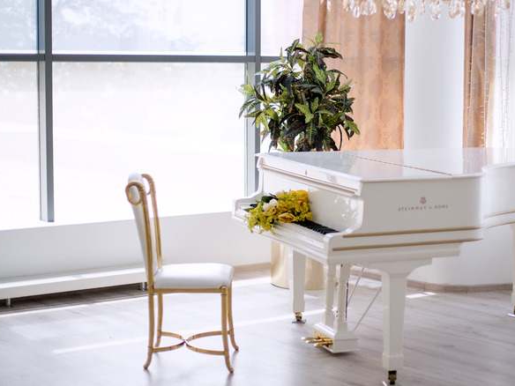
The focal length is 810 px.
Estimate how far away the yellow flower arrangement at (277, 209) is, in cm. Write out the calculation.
Endpoints: (244, 220), (310, 204)
Actual span: about 35.6 cm
Span in pixels = sqrt((310 - 244)^2 + (220 - 204)^2) = 68 px
Depth = focal length * actual span / span in pixels = 810 * 35.6 / 68 = 424.1 cm
